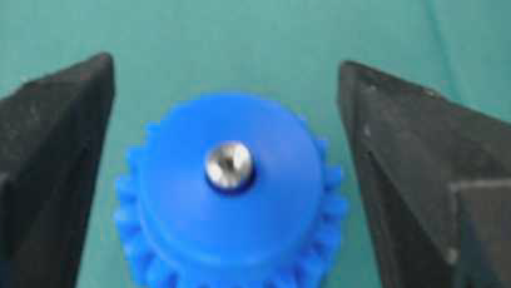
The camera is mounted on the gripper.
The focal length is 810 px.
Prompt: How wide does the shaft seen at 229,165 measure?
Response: ~1.2 centimetres

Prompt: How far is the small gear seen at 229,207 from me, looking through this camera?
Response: ~20.8 centimetres

